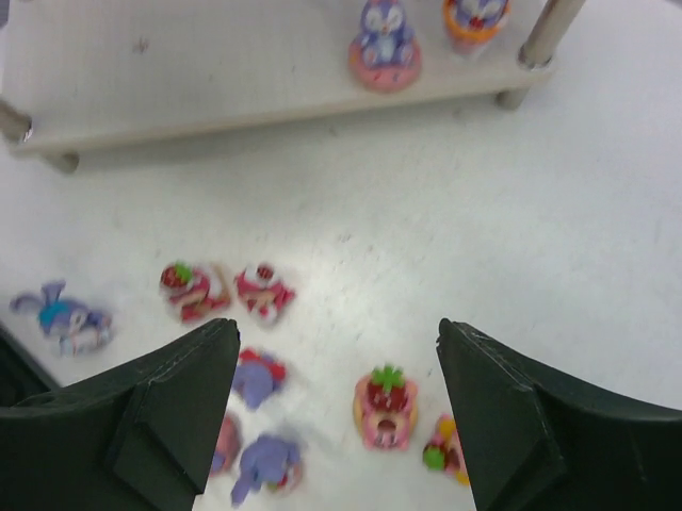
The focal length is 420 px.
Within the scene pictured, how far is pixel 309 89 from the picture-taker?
36.6 centimetres

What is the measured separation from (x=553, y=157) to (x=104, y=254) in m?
0.449

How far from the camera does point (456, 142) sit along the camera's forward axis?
41.8 centimetres

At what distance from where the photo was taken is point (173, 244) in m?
0.403

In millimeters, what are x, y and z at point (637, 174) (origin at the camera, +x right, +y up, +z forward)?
(290, 78, 403)

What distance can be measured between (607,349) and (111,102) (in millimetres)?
490

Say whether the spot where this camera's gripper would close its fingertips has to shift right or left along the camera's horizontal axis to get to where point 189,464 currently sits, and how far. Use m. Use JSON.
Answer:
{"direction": "left", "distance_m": 0.034}

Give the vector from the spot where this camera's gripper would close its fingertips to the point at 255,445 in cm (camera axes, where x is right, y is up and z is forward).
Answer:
(-5.9, -12.4, 16.2)

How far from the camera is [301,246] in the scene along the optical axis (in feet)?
1.304

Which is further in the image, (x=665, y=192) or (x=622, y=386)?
(x=665, y=192)

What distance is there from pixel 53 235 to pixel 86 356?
12.6 centimetres

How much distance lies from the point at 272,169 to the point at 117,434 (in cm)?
36.8

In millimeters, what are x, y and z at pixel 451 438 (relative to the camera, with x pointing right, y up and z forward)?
(86, -141, 320)

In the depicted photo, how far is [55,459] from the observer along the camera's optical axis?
0.055 m

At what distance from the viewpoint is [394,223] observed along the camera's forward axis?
40.0 cm

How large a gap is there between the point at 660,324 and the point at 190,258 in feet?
1.412

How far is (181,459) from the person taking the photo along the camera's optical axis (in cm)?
9.6

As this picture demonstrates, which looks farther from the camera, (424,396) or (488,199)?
(488,199)

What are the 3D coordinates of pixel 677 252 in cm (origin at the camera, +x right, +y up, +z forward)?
(31.2, 0.1, 38.2)

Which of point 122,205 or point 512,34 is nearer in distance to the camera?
point 512,34

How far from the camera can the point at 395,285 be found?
0.384 meters

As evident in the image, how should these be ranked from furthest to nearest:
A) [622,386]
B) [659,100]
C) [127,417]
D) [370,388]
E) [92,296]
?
[659,100] > [92,296] > [622,386] > [370,388] > [127,417]

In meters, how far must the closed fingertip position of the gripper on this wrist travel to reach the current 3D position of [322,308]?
0.235

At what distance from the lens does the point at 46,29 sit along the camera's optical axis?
0.394 meters

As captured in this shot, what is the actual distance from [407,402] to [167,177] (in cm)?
31.2

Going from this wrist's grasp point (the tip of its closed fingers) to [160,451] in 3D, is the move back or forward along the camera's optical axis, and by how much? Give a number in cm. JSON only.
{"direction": "back", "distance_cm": 6.4}

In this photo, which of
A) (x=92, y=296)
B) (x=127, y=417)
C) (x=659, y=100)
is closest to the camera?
(x=127, y=417)
